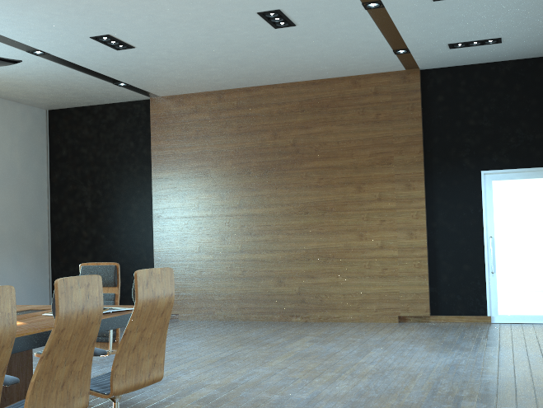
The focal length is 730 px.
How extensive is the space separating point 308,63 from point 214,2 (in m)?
2.96

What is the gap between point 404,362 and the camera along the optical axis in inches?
292

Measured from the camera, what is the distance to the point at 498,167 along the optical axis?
1054 centimetres

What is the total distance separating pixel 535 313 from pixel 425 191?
7.46 feet

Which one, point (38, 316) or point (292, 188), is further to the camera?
point (292, 188)

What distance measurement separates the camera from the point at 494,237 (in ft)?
34.5

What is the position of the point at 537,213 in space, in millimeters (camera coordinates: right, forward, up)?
(3707, 10380, -139)

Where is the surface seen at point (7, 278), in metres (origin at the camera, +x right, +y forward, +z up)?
(-4.30, 11.67, -1.21)

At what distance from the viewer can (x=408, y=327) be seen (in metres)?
10.2

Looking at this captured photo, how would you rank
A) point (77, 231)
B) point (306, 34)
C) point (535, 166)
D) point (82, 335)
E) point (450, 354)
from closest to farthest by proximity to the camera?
point (82, 335) < point (450, 354) < point (306, 34) < point (535, 166) < point (77, 231)

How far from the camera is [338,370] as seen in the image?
7.04m

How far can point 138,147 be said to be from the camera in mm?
12329

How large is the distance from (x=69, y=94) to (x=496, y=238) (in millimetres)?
6926

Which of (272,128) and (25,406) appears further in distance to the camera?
(272,128)

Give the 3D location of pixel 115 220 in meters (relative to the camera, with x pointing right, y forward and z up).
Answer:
(-2.67, 12.42, -0.28)

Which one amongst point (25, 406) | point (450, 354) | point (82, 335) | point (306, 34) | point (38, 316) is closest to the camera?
point (25, 406)

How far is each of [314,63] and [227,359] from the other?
14.8 feet

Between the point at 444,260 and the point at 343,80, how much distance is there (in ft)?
10.1

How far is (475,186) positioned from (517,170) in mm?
616

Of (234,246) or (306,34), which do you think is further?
(234,246)

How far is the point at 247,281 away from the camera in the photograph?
11531mm

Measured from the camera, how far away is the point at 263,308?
11.4m

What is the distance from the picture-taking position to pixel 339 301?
36.3 feet
